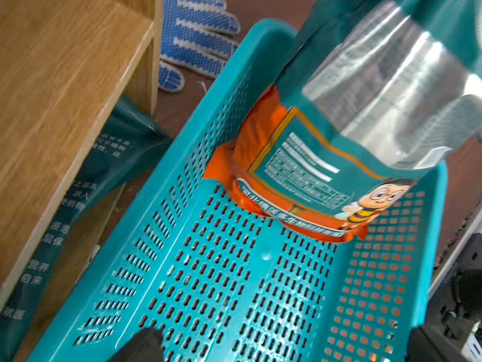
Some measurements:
The distance separating the teal basket at (x=284, y=316) from the fingertips is 25 cm.
